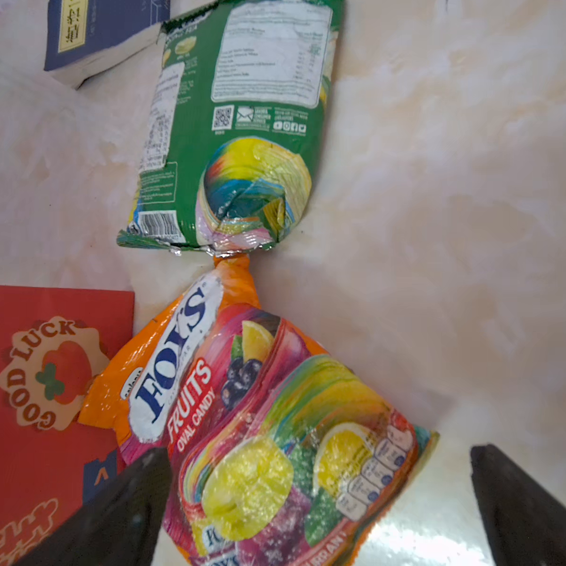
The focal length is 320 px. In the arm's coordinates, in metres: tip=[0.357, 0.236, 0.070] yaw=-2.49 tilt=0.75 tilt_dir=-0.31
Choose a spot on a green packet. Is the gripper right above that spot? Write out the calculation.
Green packet: at (241, 123)
Spot straight below the gripper: (352, 434)
Offset right in the picture ≈ -0.056 m
Offset up in the picture ≈ 0.133 m
Picture right, in the arm's axes = (cos(yaw), sin(yaw)) = (cos(-2.49), sin(-2.49)) = (-0.795, -0.606)
Picture up, in the arm's axes = (-sin(yaw), cos(yaw)) = (0.606, -0.795)
Move = offset right * picture right + offset up * picture up = -0.056 * (-0.795, -0.606) + 0.133 * (0.606, -0.795) = (0.125, -0.072) m
Target = tip + move = (0.357, 0.236) + (0.125, -0.072) = (0.482, 0.164) m
Length of the move = sqrt(0.125^2 + (-0.072)^2) = 0.144 m
Lined up (within 0.02 m)? 0.144 >= 0.02, so no
